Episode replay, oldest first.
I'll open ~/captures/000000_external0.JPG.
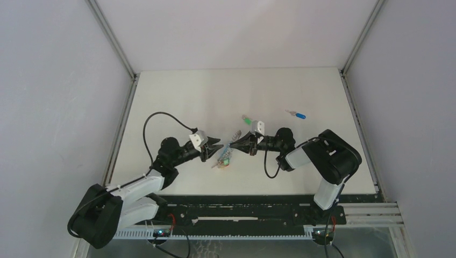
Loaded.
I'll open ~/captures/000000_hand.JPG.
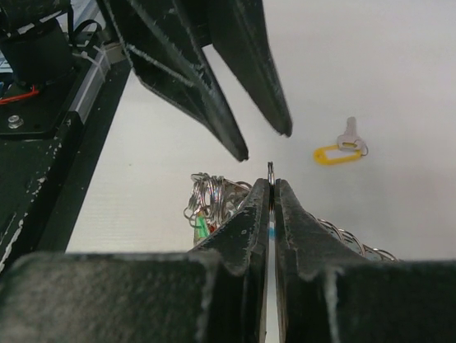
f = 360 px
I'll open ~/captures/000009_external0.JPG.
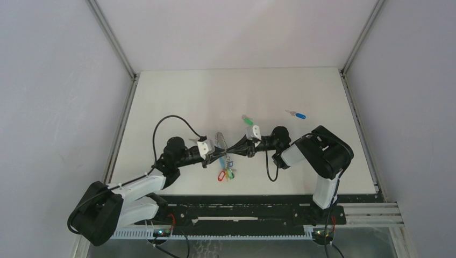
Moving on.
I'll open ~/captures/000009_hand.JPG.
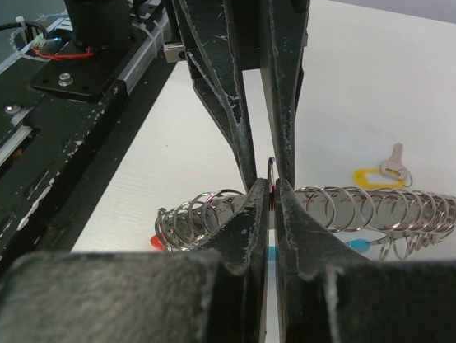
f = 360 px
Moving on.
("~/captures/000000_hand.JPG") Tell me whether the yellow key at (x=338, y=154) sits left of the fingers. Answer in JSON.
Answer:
{"value": false}
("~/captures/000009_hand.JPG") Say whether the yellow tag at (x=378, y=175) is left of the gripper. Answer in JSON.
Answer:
{"value": false}
